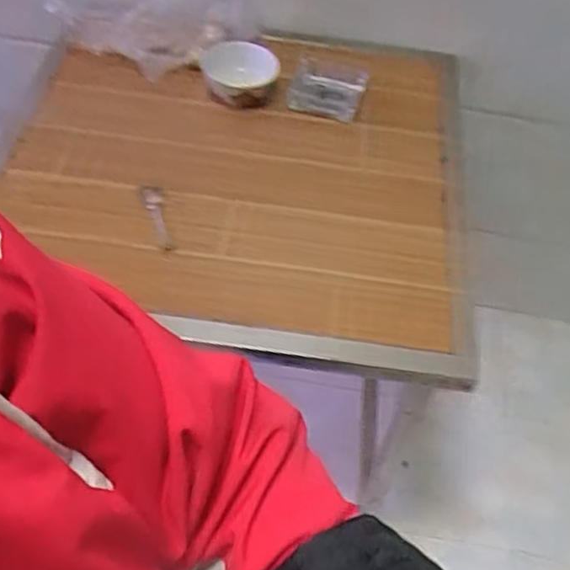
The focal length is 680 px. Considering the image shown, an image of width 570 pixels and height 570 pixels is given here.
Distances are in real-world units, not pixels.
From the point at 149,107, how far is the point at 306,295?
1.264 feet

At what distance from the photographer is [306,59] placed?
3.394 ft

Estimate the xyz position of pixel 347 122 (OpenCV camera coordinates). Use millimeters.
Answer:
(89, -231, 967)

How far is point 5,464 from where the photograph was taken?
0.196 m

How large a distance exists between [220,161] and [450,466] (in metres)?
0.771

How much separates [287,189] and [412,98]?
0.255 metres

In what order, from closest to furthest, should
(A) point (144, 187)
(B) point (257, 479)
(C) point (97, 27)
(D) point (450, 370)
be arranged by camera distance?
(B) point (257, 479), (D) point (450, 370), (A) point (144, 187), (C) point (97, 27)

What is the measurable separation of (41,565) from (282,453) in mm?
147

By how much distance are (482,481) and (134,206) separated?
884mm

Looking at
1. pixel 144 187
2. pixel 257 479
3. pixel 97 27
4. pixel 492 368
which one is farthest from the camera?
pixel 492 368

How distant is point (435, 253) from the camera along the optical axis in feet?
2.825

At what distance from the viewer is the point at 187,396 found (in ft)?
0.949

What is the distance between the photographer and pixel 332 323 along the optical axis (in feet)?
2.605

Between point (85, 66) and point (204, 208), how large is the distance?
331mm

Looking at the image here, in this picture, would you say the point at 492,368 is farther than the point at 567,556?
Yes

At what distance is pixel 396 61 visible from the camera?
3.310 feet

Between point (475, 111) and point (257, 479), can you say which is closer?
point (257, 479)

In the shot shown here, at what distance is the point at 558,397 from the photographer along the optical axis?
1461mm

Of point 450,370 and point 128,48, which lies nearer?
point 450,370

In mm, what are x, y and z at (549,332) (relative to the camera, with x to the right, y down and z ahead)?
(611, 111, 1560)

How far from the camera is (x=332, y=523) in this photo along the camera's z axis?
0.323 m

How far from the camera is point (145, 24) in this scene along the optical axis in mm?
942

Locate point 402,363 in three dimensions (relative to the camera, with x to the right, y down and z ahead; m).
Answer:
(0.135, 0.090, 0.770)
